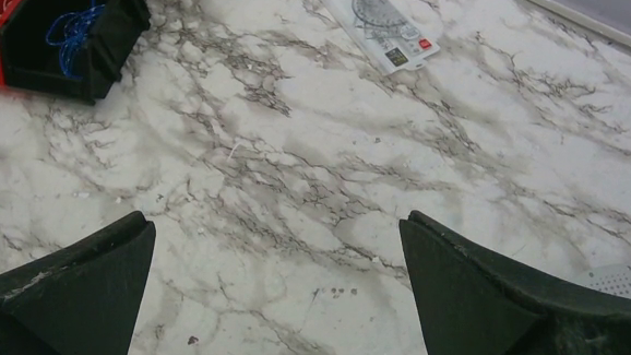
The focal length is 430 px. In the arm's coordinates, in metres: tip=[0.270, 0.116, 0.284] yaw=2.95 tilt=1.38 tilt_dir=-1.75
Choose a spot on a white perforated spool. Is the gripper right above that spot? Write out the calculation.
White perforated spool: at (617, 280)
Spot straight below the gripper: (304, 334)
Gap right in the image ≈ 0.288 m
Gap up in the image ≈ 0.040 m
Image right, in the arm's axes = (cos(yaw), sin(yaw)) = (cos(2.95), sin(2.95)) = (-0.982, 0.190)
Image up, in the arm's axes = (-sin(yaw), cos(yaw)) = (-0.190, -0.982)
Move = gap right × image right + gap up × image up = 0.288 × (-0.982, 0.190) + 0.040 × (-0.190, -0.982) = (-0.290, 0.015) m
New position = tip + move = (0.270, 0.116) + (-0.290, 0.015) = (-0.020, 0.131) m
Length of the move = √((-0.290)² + 0.015²) = 0.290 m
Lined up (within 0.02 m)? 0.290 ≥ 0.02, so no
